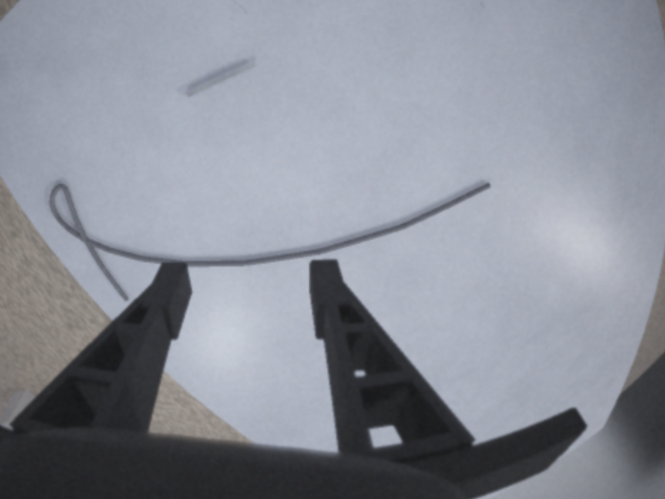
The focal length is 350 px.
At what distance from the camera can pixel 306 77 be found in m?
0.165

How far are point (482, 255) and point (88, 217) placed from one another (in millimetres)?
275

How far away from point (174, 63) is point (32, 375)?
2.281 m

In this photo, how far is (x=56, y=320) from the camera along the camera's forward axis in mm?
1239

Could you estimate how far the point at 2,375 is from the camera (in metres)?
1.417

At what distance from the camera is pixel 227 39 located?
0.484ft

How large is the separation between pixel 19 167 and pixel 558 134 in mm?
376

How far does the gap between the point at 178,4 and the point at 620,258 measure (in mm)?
453

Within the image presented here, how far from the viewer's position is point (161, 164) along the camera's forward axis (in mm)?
174

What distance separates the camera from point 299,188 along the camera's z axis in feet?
0.644

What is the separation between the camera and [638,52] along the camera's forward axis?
185 mm

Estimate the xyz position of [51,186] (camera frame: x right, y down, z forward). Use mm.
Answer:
(-177, -35, 166)

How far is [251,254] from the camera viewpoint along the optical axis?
21.3 cm

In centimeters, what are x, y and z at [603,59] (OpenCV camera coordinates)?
(21.8, -13.2, 18.4)

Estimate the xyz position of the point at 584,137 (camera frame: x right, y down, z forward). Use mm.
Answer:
(201, -76, 214)

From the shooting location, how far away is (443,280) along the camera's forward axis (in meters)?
0.250
